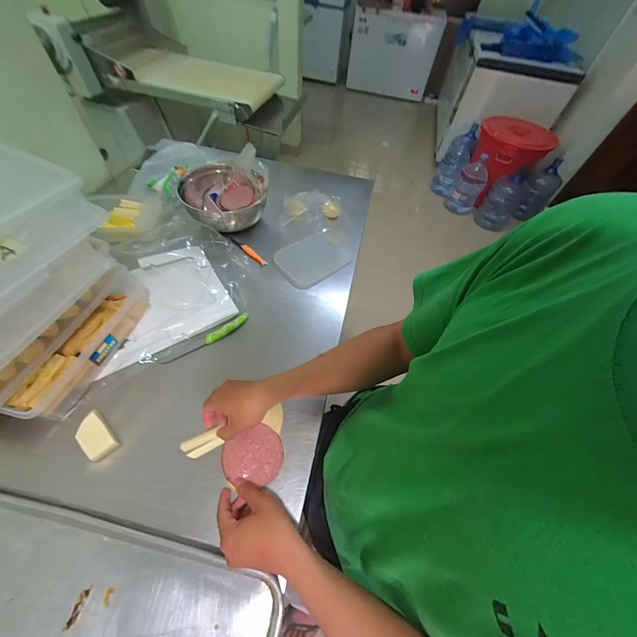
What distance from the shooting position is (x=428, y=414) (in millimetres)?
250

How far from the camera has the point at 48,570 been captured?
36.5cm

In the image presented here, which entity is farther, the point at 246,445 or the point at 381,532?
the point at 246,445

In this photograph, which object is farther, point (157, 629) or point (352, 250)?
point (352, 250)

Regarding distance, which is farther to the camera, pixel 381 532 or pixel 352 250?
pixel 352 250

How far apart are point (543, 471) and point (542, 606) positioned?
0.063m

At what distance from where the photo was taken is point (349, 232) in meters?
0.799

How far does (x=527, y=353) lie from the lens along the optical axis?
189 millimetres

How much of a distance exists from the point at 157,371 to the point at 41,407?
0.553 ft

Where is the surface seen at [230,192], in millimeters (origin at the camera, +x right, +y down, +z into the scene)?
(-257, -369, 805)

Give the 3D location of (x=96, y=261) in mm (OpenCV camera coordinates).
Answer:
(-392, -100, 483)

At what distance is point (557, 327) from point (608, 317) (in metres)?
0.025

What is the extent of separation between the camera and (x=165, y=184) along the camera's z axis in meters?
0.837

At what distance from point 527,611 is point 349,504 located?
0.237 m

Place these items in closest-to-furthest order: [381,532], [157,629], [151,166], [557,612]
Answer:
[557,612] → [381,532] → [157,629] → [151,166]

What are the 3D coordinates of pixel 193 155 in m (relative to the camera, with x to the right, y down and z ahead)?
(-0.459, -0.597, 1.007)

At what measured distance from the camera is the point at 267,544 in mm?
334

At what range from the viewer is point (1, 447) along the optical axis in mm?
440

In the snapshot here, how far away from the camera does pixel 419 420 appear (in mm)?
262

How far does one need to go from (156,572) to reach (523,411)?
0.496 metres

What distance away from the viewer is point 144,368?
0.534m

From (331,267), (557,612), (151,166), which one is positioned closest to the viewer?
(557,612)

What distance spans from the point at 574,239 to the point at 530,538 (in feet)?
0.692
